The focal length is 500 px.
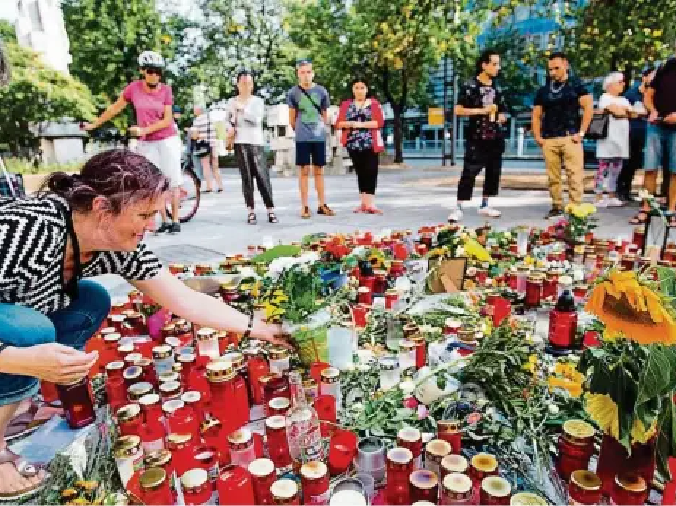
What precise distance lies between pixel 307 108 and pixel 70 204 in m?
4.69

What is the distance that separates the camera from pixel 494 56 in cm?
526

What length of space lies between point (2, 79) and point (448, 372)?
1918mm

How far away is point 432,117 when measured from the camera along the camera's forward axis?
15616 millimetres

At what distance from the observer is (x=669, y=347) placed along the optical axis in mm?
987

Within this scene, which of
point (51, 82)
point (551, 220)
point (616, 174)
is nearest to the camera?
point (551, 220)

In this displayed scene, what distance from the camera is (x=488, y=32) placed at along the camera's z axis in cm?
2321

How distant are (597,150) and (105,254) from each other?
647cm

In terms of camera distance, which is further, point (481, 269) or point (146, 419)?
point (481, 269)

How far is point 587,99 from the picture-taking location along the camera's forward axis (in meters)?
5.38

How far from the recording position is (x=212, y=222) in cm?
647

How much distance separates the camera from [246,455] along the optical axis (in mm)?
1394

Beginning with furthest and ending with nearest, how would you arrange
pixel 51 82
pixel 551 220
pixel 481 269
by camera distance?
pixel 51 82 > pixel 551 220 > pixel 481 269

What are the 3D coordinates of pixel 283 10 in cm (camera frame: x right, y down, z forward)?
(-232, -1057, 2180)

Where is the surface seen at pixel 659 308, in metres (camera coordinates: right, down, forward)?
(0.59, 0.10, 0.89)

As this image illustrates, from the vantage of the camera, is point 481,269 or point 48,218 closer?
point 48,218

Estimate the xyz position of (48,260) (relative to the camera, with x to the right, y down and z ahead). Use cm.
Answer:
(-84, 2, 149)

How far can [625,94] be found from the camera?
23.8ft

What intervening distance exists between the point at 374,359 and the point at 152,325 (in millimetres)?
1147

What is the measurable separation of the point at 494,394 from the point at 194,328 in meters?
1.44

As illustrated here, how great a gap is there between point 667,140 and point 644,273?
4724 millimetres

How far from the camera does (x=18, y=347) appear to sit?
55.1 inches
